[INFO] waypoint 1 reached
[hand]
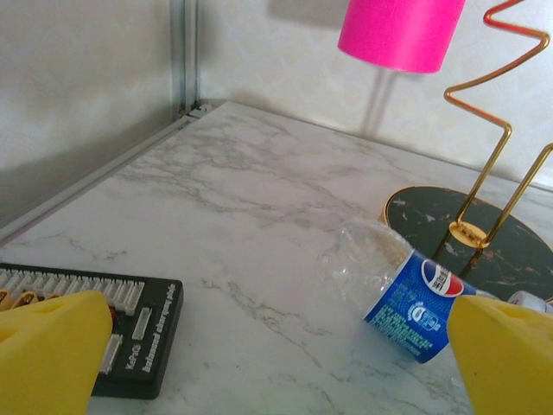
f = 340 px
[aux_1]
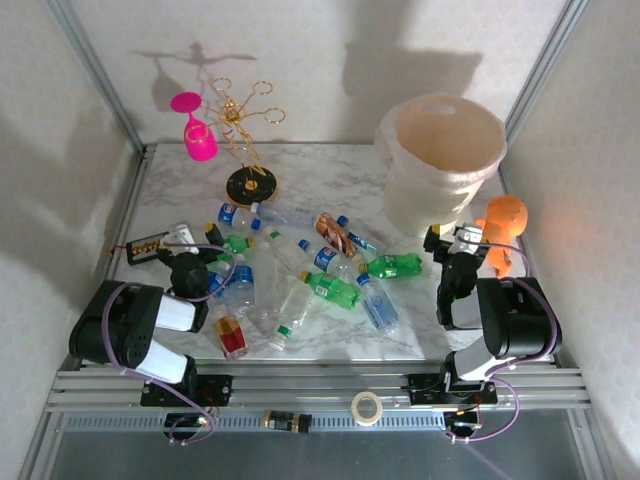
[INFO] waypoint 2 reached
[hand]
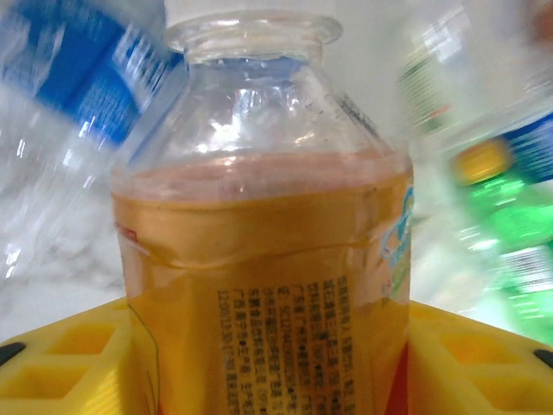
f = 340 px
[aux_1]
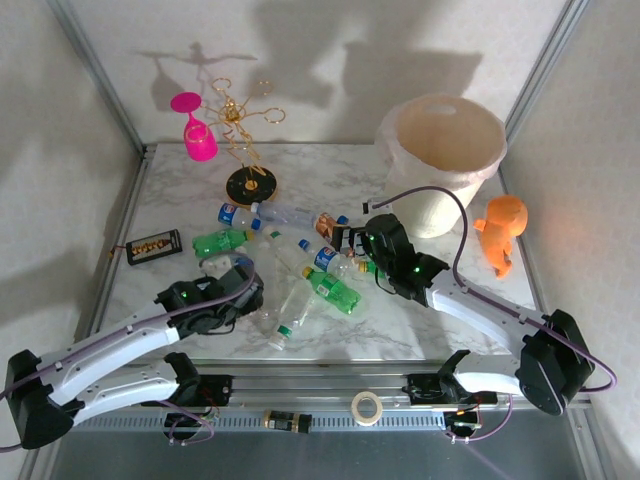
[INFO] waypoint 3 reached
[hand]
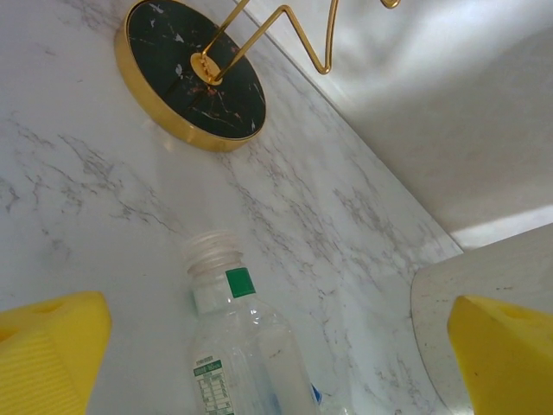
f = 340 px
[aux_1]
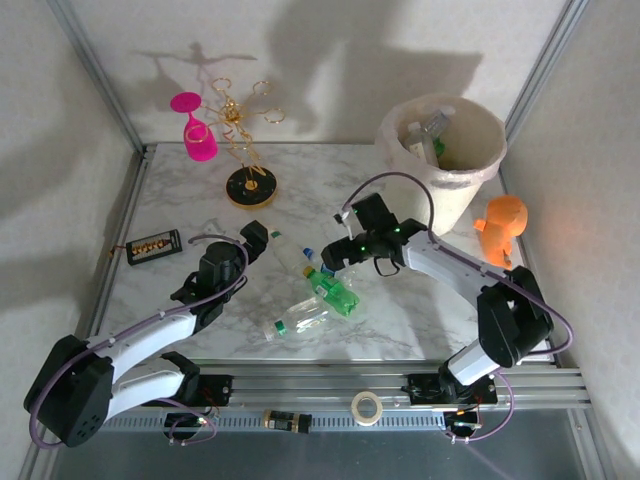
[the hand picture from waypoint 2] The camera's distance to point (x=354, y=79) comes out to 22.5 centimetres.
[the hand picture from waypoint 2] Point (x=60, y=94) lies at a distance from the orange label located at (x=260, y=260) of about 13.7 centimetres.
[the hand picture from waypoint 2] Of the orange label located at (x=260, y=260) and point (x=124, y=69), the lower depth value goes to the orange label located at (x=260, y=260).
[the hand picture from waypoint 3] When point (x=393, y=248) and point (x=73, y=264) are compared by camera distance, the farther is point (x=393, y=248).
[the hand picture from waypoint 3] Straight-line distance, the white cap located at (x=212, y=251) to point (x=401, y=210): 44.1 centimetres.
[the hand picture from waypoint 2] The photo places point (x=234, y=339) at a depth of 5.4 centimetres.
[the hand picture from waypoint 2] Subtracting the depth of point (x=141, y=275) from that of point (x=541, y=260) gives 14.5 centimetres.
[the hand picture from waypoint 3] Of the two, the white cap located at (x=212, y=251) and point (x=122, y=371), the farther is the white cap located at (x=212, y=251).
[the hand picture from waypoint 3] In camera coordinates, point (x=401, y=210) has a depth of 58.2 centimetres.
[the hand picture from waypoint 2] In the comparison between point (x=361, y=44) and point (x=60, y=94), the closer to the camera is point (x=60, y=94).
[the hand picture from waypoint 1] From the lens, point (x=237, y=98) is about 52.8 centimetres away.
